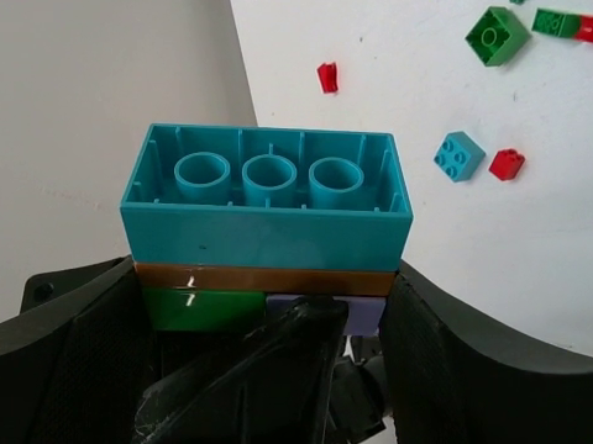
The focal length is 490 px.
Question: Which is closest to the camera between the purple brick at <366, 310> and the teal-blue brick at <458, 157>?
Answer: The purple brick.

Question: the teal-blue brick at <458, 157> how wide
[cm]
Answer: 3.6 cm.

